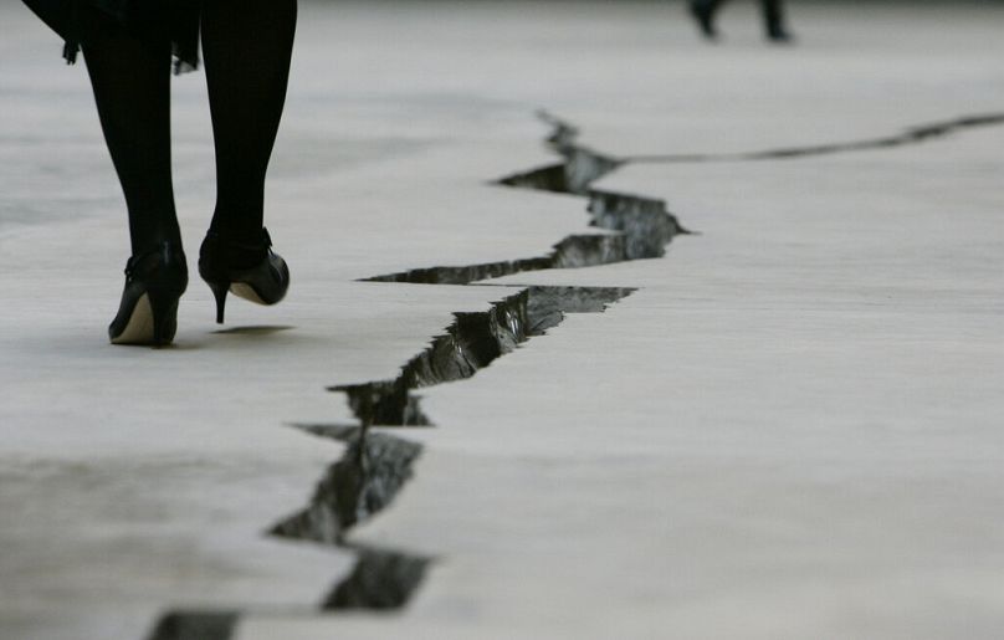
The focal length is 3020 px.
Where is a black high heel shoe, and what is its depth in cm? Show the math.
Position in the image: (150, 297)
Opposite edges: (133, 343), (170, 244)
Apparent span = √((170 − 133)² + (343 − 244)²) = 106 px
Real span ≈ 13.5 cm
Distance = focal length × real span ÷ apparent span = 3020 × 13.5 ÷ 106 = 384.6 cm
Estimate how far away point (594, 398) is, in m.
3.503
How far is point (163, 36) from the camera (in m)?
3.881
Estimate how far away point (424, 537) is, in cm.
290.4
